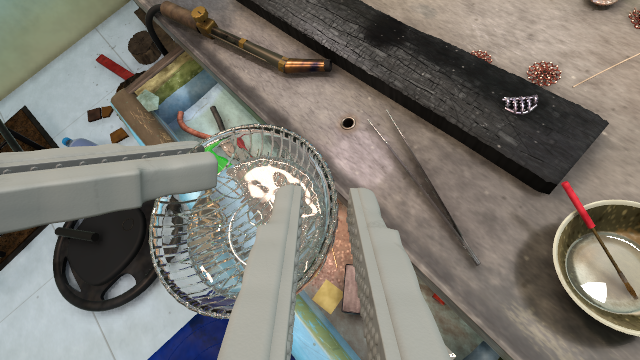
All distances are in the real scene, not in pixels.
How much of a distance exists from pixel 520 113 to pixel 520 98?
10mm

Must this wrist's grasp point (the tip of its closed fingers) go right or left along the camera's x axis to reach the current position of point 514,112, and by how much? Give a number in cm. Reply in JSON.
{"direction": "right", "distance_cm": 12.7}

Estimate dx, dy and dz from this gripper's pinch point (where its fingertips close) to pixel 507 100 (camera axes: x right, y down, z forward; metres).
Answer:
(0.123, -0.064, 0.078)

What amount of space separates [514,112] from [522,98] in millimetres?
13

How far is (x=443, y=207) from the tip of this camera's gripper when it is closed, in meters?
0.11

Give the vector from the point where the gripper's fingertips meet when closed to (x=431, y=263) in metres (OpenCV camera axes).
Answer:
(0.070, 0.043, 0.070)

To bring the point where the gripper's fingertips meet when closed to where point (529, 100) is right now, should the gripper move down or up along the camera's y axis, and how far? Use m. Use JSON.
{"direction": "up", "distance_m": 0.063}

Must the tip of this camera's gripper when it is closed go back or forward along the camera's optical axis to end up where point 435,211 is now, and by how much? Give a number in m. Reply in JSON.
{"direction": "forward", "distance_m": 0.084}

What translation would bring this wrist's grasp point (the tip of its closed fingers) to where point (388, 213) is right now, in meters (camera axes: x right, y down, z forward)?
(0.046, 0.013, 0.091)

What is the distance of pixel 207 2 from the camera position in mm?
403

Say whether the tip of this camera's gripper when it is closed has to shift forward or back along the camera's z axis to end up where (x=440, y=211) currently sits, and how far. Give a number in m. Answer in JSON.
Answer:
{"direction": "forward", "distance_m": 0.074}

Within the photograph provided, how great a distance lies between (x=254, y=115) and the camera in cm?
34.3

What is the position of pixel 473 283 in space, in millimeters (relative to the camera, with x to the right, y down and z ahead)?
(95, 64, 228)

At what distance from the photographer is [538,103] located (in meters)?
0.25

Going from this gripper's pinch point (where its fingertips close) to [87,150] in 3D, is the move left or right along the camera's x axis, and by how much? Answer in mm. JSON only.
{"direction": "left", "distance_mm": 106}

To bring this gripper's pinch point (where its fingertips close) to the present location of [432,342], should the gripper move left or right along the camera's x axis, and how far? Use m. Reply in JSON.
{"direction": "right", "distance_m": 0.023}

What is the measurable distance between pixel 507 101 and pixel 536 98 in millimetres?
18

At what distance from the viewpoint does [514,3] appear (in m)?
0.31

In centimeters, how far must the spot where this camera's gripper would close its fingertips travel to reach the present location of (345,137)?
13.3

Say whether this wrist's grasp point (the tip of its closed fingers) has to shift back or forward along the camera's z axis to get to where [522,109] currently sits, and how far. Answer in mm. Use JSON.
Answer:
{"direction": "forward", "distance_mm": 74}
